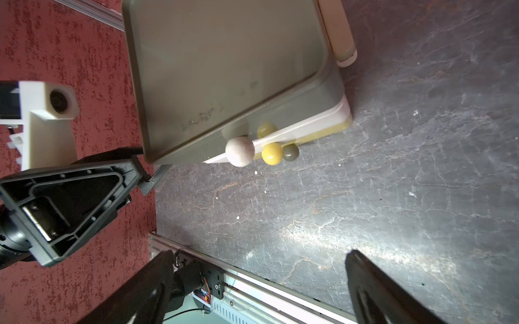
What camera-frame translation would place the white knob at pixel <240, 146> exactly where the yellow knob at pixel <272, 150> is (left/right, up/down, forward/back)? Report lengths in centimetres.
3.5 to the right; 0.0 down; 6.7 forward
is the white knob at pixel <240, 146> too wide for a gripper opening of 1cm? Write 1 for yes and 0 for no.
1
